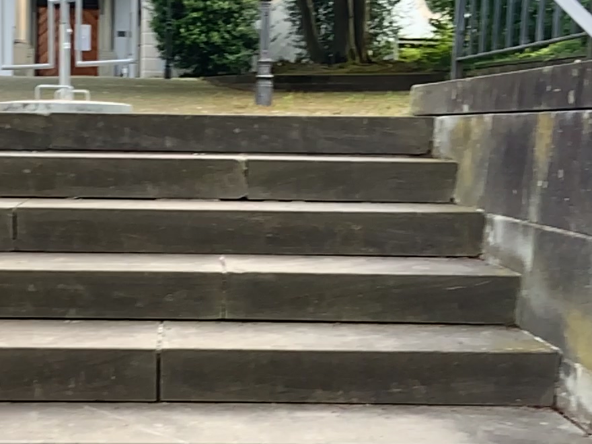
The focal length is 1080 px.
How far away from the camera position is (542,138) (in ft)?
9.70

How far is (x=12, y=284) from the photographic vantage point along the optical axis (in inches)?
119

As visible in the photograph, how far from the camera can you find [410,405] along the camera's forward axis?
8.68 ft

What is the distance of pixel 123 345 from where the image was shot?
9.19ft

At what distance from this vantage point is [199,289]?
3.08 meters

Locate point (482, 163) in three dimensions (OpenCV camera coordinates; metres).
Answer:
(0.57, -0.18, 3.45)

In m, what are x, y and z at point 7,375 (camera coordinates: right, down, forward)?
(-0.72, 0.39, 2.66)

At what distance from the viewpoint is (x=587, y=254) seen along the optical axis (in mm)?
2659

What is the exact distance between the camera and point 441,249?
336cm

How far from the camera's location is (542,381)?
2789 mm

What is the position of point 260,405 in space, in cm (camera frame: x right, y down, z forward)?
(-9, 44, 259)

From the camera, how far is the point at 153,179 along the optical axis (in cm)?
366
